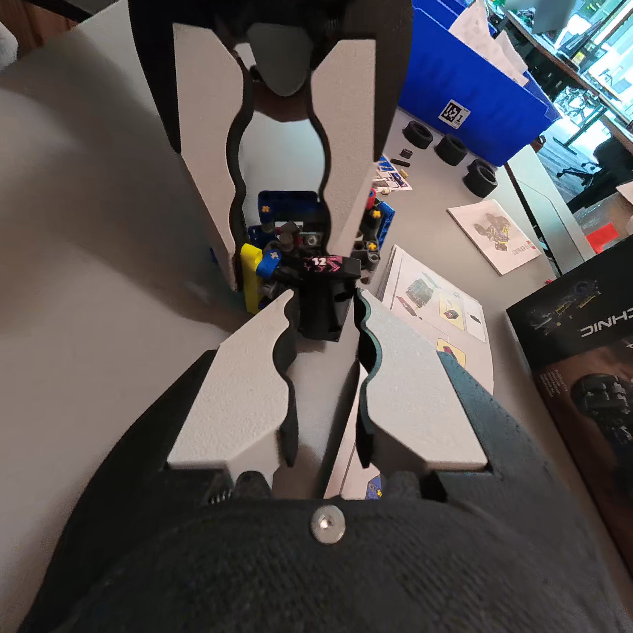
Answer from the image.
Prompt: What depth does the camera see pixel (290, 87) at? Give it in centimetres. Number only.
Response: 14.6

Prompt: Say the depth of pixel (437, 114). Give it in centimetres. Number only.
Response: 47.1

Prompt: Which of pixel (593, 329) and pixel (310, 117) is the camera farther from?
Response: pixel (593, 329)

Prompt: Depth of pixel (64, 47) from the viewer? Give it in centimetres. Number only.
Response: 23.3

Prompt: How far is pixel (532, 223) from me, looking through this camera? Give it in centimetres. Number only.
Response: 46.6

